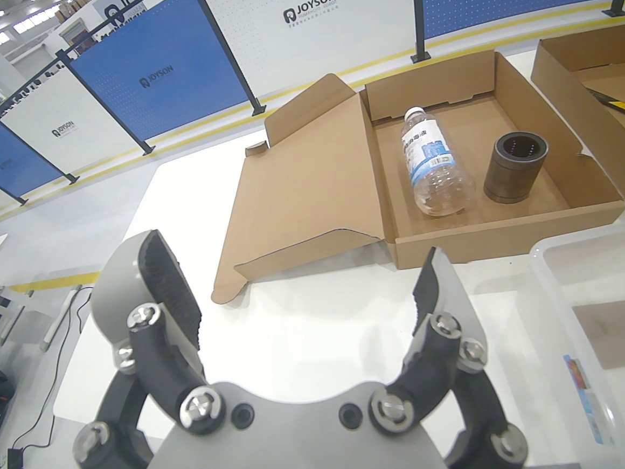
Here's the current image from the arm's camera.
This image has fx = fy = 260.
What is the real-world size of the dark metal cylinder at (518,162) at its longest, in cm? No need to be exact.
approximately 8 centimetres

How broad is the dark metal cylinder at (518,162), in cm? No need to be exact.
approximately 5 centimetres

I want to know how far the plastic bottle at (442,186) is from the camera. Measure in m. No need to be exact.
approximately 0.29 metres

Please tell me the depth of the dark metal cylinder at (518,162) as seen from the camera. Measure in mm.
approximately 258 millimetres

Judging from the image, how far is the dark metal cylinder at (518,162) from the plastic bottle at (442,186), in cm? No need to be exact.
approximately 8 centimetres

